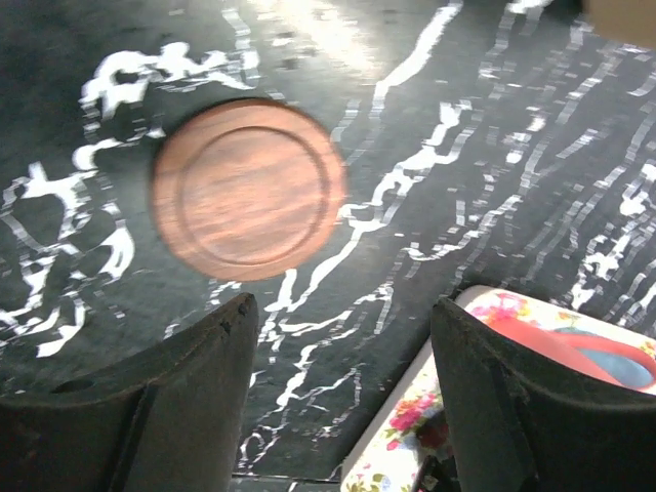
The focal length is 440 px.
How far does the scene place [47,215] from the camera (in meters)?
0.19

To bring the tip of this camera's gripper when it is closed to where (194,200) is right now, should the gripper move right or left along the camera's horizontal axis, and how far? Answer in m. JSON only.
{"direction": "left", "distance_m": 0.065}

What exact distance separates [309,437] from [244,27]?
27.1cm

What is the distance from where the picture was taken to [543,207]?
0.943 ft

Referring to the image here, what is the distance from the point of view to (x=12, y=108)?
0.16 metres

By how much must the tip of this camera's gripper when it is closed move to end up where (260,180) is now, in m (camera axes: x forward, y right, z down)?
(0.057, -0.036, -0.049)

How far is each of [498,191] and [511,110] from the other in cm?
4.9

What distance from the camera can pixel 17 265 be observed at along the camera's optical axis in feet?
0.63

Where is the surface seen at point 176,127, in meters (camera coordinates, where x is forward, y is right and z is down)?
(0.186, -0.062, -0.049)

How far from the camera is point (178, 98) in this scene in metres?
0.18

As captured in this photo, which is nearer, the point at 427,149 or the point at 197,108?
the point at 197,108

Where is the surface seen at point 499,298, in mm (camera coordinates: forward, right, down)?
(306, 121, 37)

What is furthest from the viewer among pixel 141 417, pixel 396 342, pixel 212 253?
pixel 396 342

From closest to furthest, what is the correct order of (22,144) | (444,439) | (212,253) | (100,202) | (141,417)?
(141,417), (22,144), (100,202), (212,253), (444,439)

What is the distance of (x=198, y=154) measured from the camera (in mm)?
192

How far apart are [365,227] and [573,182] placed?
151 millimetres

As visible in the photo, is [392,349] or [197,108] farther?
[392,349]

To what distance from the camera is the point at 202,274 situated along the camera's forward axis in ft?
0.74

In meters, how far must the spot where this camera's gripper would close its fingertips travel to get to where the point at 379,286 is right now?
0.12

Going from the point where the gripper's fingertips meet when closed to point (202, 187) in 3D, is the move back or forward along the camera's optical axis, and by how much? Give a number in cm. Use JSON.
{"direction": "forward", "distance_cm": 5.1}

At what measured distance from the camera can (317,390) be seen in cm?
30.1

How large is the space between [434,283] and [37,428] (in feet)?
0.85

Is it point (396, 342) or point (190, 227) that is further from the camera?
point (396, 342)

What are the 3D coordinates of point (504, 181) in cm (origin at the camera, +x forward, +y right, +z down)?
(26.4, 10.8, -3.9)

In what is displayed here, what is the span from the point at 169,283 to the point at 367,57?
0.14 m

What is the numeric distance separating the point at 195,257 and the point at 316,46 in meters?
0.11

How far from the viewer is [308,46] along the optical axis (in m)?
0.19
